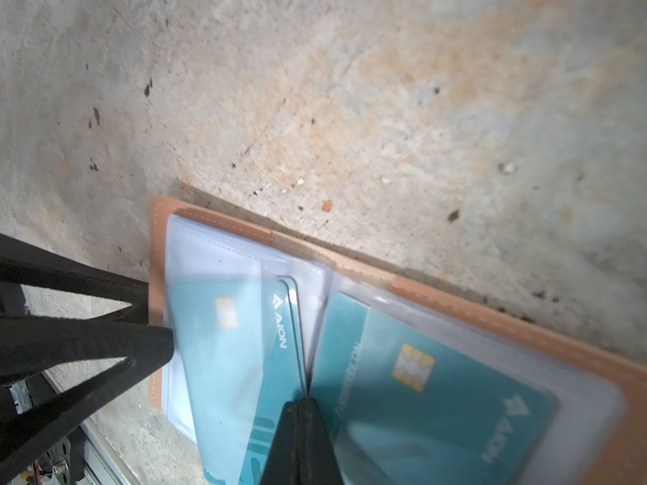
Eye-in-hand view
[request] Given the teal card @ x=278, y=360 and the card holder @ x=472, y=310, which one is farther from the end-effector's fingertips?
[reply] the card holder
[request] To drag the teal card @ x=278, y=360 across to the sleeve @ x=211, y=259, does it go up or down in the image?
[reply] up
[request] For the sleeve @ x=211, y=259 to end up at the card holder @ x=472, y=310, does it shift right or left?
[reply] right
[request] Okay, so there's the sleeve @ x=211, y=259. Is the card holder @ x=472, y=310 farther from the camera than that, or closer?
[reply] closer
